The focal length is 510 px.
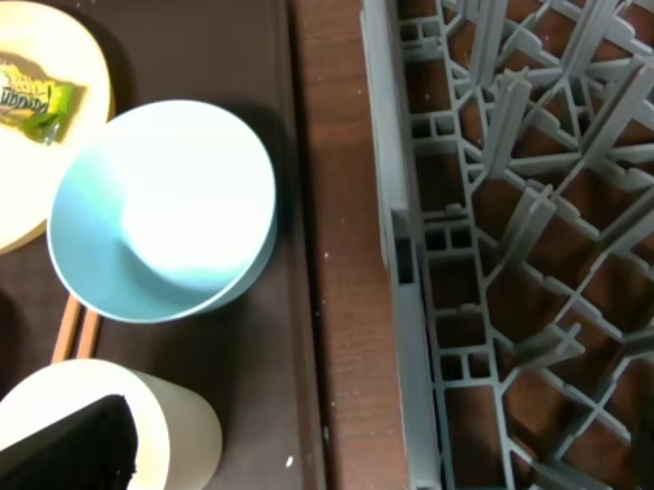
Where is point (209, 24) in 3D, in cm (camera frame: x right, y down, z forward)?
(-7.8, -14.9, 34.9)

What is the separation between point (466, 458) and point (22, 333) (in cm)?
25.7

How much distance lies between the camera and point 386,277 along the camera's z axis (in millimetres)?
278

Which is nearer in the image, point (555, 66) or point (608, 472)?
point (608, 472)

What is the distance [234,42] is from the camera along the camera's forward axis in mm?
341

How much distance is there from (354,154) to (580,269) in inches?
5.64

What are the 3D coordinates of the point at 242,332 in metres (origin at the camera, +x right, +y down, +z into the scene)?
(-0.046, 0.048, 0.282)

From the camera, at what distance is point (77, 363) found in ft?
0.648

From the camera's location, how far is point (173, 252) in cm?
29.9

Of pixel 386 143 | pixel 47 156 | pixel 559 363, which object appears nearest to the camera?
pixel 386 143

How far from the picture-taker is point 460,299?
0.255m

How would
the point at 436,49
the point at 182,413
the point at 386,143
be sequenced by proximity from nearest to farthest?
the point at 386,143 < the point at 182,413 < the point at 436,49

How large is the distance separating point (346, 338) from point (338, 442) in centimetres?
5.3

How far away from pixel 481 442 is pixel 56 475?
20.4 centimetres

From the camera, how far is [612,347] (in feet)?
0.776

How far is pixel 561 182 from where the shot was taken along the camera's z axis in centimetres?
26.8

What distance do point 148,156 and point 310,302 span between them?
122 mm

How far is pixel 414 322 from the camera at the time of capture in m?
0.172

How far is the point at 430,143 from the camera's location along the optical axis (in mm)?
280

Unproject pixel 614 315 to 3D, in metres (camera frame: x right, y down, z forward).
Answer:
(0.148, 0.036, 0.245)

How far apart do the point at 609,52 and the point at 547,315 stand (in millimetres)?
163

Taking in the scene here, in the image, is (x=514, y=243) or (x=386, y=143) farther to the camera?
(x=514, y=243)

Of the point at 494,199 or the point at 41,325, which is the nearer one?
the point at 494,199
